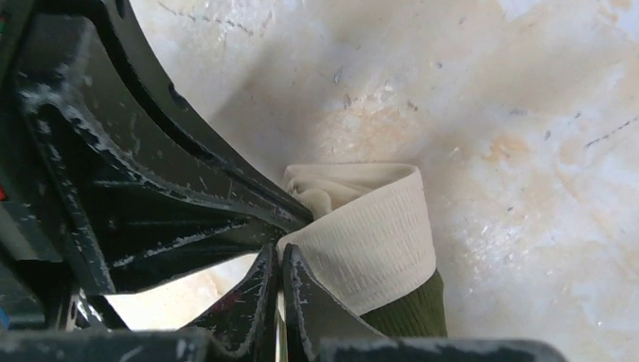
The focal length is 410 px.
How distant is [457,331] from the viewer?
17.8 centimetres

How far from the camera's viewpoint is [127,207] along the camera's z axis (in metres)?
0.122

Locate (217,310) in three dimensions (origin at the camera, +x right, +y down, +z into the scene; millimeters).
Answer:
(-22, 27, 84)

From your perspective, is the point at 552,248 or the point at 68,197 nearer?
the point at 68,197

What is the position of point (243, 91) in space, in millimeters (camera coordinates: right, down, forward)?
(-35, -40, 184)

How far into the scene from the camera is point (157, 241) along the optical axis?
132mm

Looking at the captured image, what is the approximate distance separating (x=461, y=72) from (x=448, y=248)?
2.79 inches

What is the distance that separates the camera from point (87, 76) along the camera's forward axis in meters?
0.076

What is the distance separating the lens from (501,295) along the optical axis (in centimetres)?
17.2

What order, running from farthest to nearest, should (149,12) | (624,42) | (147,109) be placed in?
(149,12) → (624,42) → (147,109)

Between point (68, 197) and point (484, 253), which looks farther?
point (484, 253)

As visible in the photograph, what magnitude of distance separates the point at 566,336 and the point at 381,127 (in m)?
0.113

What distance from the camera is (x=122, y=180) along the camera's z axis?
0.101 meters

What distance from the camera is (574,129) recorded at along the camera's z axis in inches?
6.16

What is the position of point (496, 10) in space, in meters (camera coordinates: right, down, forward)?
(0.065, -0.062, 0.156)

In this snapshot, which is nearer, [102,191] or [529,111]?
[102,191]

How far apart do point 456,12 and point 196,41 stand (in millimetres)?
111

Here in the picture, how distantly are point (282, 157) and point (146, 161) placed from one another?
0.092 metres

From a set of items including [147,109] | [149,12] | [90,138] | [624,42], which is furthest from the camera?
[149,12]

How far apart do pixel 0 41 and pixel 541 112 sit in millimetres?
165

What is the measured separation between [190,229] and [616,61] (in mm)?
159

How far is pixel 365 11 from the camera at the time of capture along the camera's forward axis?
6.58 inches

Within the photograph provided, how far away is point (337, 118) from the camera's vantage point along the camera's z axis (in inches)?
6.94
